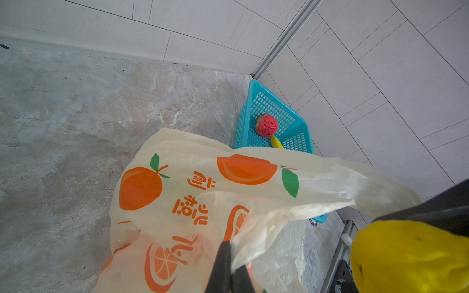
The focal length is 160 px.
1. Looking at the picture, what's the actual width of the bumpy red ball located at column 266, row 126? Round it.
roughly 8 cm
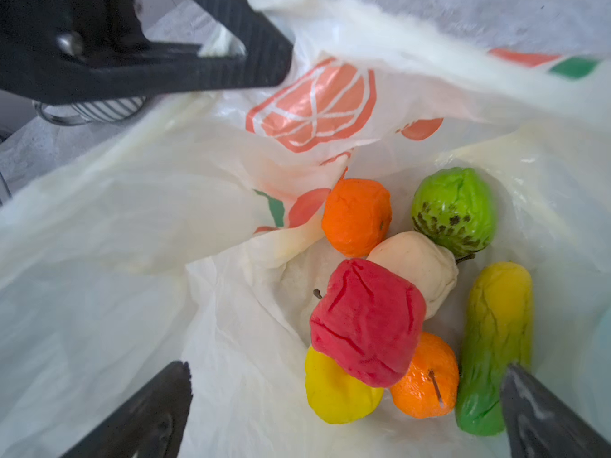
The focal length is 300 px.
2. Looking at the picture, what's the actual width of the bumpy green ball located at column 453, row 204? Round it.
roughly 6 cm
